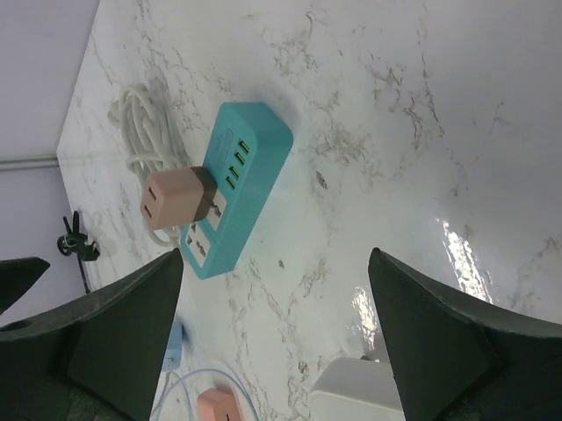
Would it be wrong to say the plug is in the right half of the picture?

yes

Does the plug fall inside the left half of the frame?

yes

